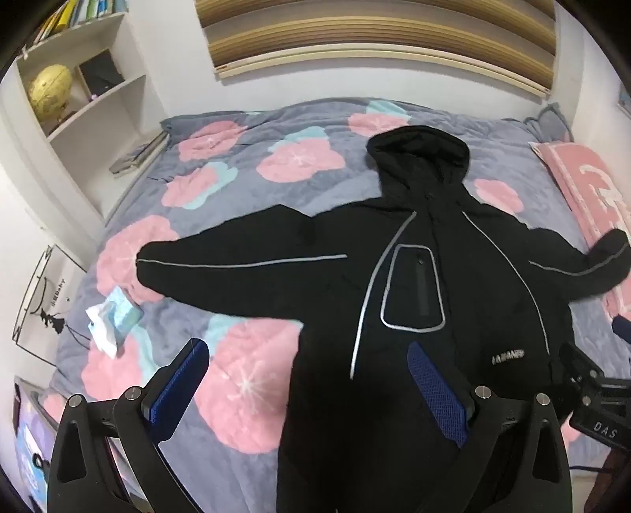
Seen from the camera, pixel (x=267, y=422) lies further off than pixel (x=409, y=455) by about 6 cm.
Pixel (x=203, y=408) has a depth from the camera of 34 cm.
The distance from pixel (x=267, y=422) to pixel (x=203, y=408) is 12 cm.
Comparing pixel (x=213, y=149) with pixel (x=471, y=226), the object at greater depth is pixel (x=213, y=149).
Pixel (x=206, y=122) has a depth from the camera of 79 cm.
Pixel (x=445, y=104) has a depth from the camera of 70 cm.
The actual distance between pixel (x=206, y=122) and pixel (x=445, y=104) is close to 97 cm.
